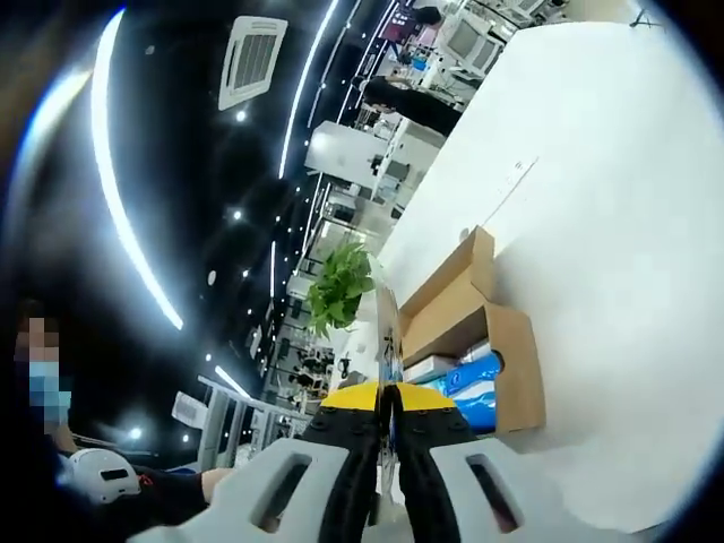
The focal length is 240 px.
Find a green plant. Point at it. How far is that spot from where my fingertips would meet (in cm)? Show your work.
Where the fingertips would meet: at (401, 374), depth ≈ 12.8 cm
Green plant: at (335, 294), depth ≈ 81.2 cm
Ahead = object depth - fingertip depth = 81.2 - 12.8 = 68.4 cm
Right of the fingertips ≈ -16.9 cm
Down from the fingertips ≈ 0.6 cm
Straight-line distance = sqrt(ahead^2 + right^2 + down^2) = sqrt(68.4^2 + (-16.9)^2 + 0.6^2) = 70.5 cm
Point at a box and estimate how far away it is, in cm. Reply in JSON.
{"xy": [460, 302], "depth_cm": 34.8}
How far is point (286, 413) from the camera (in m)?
1.872
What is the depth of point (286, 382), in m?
5.175
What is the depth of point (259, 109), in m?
2.252
